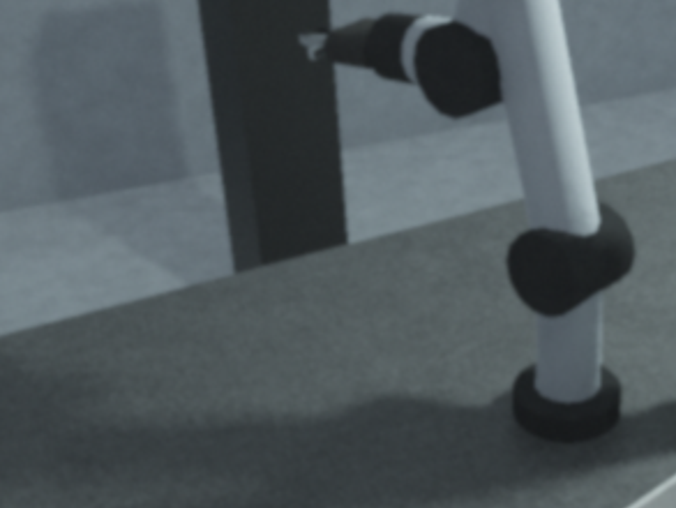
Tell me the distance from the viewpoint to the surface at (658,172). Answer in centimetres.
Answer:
168.3
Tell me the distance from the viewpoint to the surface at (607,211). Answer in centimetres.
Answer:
109.2
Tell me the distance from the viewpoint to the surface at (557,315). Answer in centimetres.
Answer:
107.3
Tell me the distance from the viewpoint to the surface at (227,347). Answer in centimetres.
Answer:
133.8
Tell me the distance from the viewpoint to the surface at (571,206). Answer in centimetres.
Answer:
105.3
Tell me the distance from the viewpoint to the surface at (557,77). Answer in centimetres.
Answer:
102.7
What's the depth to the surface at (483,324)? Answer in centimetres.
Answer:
134.2
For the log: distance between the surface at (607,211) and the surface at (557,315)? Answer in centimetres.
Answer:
11.0
